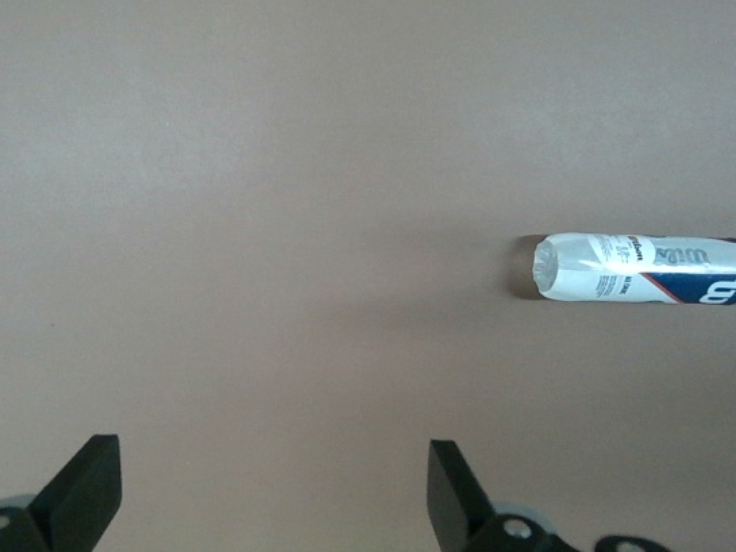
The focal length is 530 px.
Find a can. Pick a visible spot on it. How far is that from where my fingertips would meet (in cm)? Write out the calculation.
Where the fingertips would meet: at (275, 469), depth ≈ 16.4 cm
Can: at (635, 270), depth ≈ 54.4 cm
Forward = object depth − fingertip depth = 54.4 − 16.4 = 38.0 cm
Right of the fingertips ≈ 35.3 cm
Down from the fingertips ≈ -6.3 cm
Straight-line distance = √(forward² + right² + down²) = √(38.0² + 35.3² + (-6.3)²) = 52.2 cm
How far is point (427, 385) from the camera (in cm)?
63.7
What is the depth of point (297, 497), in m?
0.66
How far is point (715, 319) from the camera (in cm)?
63.2
